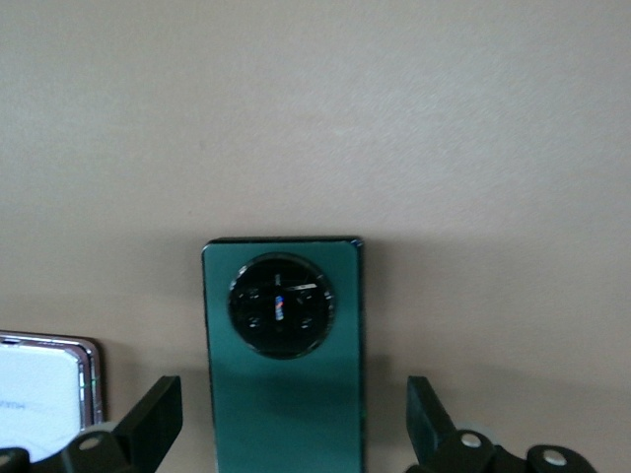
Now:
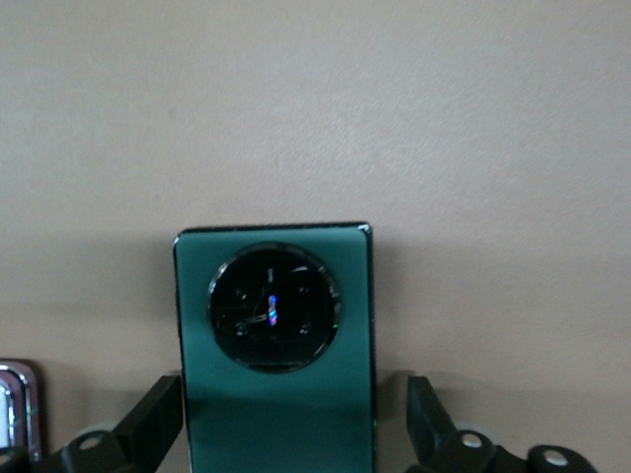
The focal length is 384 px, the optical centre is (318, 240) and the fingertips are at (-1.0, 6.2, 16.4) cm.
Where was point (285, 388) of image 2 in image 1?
[288, 371]
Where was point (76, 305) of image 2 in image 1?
[128, 297]
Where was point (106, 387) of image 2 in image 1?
[151, 363]
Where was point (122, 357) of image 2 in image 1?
[163, 339]
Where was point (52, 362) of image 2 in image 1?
[111, 340]
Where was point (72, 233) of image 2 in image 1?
[125, 239]
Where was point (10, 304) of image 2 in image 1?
[79, 293]
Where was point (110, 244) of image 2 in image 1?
[155, 249]
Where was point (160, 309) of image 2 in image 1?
[192, 303]
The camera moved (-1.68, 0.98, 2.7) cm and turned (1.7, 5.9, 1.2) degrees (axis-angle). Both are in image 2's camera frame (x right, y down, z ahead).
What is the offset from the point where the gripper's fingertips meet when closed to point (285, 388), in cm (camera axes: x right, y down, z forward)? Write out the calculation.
Same point in image 1: (288, 371)
Lens distortion: small
Corrected for the turn = (288, 371) rotated by (-1.7, -5.9, -1.2) degrees = (250, 387)
Disparity in x = 250 - 285 = -35 px
Pixels from centre = 250 - 318 = -68 px
Depth = (focal length * move right - pixels from centre * move ahead) / disparity = (384 * (-1.68) - (-68) * 2.7) / (-35) = (-645.12 - (-183.6)) / (-35) = -461.52 / (-35) = 13.2 cm
Right of the camera = (x - centre x) * depth / focal length = (285 - 318) * 13.2 / 384 = -1.1 cm
Down from the camera = (y - centre y) * depth / focal length = (388 - 240) * 13.2 / 384 = 5.1 cm
From the fingertips = (right, down, depth) - fingertips = (-1.1, 5.1, 13.2) - (-1.0, 6.2, 16.4) = (-0.1, -1.1, -3.2) cm
Between the fingers? maybe
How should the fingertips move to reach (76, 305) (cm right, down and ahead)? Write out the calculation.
Same point in image 1: (128, 297)
Lens distortion: small
Corrected for the turn = (128, 297) rotated by (-1.7, -5.9, -1.2) degrees = (76, 317)
Disparity in y = 317 - 305 = 12 px
Pixels from centre = 317 - 240 = 77 px
Depth = (focal length * move down - pixels from centre * move ahead) / disparity = (384 * 0.98 - 77 * 2.7) / 12 = (376.32 - 207.9) / 12 = 168.42 / 12 = 14.0 cm
Right of the camera = (x - centre x) * depth / focal length = (76 - 318) * 14.0 / 384 = -8.8 cm
Down from the camera = (y - centre y) * depth / focal length = (305 - 240) * 14.0 / 384 = 2.4 cm
From the fingertips = (right, down, depth) - fingertips = (-8.8, 2.4, 14.0) - (-1.0, 6.2, 16.4) = (-7.8, -3.8, -2.4) cm
Between the fingers? no
